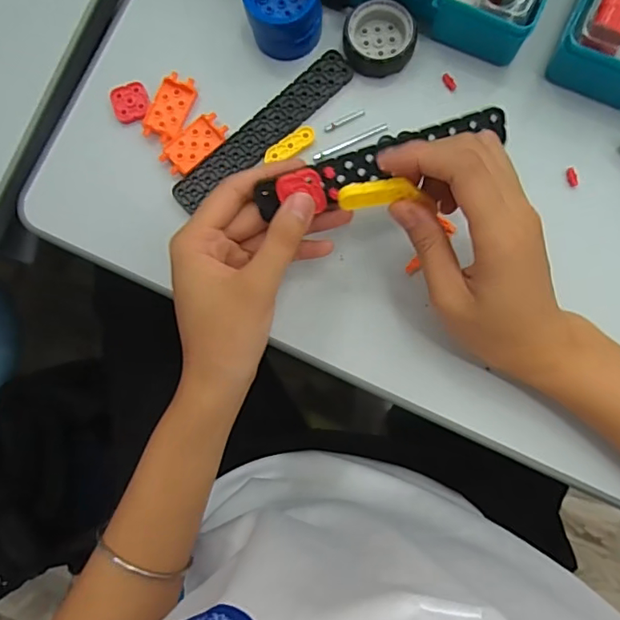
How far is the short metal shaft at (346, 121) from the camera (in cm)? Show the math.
Edge pixels: (323, 130), (364, 110)
Actual span ≈ 3.1 cm
Span in pixels = √((364 − 323)² + (130 − 110)²) = 46 px
Focal length ≈ 520 px
Distance from the camera = focal length × actual span ÷ span in pixels = 520 × 3.1 ÷ 46 = 35.0 cm
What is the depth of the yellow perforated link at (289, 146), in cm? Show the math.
Edge pixels: (264, 163), (313, 130)
Actual span ≈ 4.0 cm
Span in pixels = √((313 − 264)² + (163 − 130)²) = 59 px
Distance from the camera = focal length × actual span ÷ span in pixels = 520 × 4.0 ÷ 59 = 35.3 cm
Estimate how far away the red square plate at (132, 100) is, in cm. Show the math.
Edge pixels: (125, 83), (137, 121)
Actual span ≈ 2.8 cm
Span in pixels = √((137 − 125)² + (121 − 83)²) = 40 px
Distance from the camera = focal length × actual span ÷ span in pixels = 520 × 2.8 ÷ 40 = 36.4 cm
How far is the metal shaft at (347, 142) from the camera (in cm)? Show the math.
Edge pixels: (312, 160), (388, 125)
Actual span ≈ 5.7 cm
Span in pixels = √((388 − 312)² + (160 − 125)²) = 84 px
Distance from the camera = focal length × actual span ÷ span in pixels = 520 × 5.7 ÷ 84 = 35.3 cm
